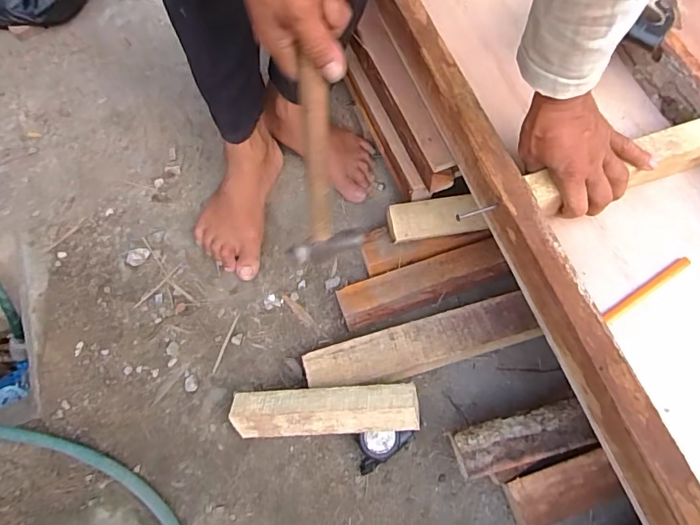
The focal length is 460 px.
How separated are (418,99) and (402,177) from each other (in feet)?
0.42

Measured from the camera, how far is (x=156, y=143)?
2.660ft

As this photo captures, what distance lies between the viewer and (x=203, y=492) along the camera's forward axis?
23.86 inches

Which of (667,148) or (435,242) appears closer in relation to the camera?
(667,148)

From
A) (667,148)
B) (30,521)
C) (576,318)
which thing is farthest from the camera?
(30,521)

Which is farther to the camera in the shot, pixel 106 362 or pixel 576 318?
pixel 106 362

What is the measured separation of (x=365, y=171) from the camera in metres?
0.76

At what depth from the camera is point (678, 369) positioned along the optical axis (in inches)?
18.49

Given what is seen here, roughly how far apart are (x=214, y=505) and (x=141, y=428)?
139mm

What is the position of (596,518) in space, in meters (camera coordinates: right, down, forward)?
(0.325, 0.337, 0.585)

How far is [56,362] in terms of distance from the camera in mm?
674

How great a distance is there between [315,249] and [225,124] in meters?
0.27

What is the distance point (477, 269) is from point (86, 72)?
77.8 cm

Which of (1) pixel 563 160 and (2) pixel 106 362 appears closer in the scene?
(1) pixel 563 160

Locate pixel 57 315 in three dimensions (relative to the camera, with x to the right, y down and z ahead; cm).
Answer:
(-42.3, 7.8, 70.3)

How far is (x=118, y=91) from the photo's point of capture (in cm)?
85.2

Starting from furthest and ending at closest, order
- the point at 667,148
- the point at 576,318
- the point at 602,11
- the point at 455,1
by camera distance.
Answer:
the point at 455,1
the point at 667,148
the point at 576,318
the point at 602,11

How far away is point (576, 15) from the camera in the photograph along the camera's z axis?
34.1 cm

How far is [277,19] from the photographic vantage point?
36.4 centimetres

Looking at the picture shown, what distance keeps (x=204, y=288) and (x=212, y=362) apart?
0.370 feet

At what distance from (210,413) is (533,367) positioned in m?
0.46

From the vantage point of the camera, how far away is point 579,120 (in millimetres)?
439

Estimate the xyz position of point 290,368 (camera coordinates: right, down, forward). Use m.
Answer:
(-0.083, 0.150, 0.665)
